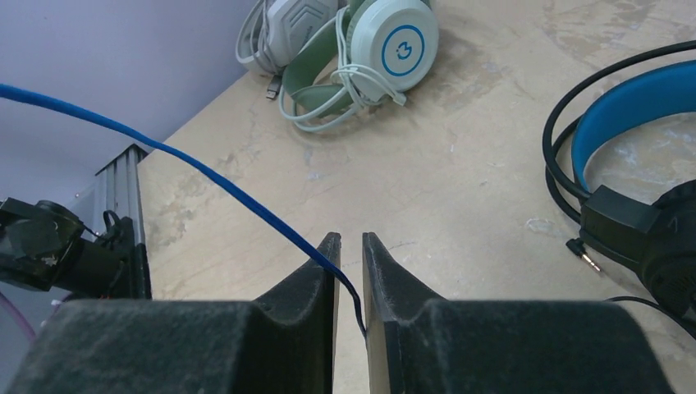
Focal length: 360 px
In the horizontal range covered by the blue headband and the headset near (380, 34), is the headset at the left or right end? left
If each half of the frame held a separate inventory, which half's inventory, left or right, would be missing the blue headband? left
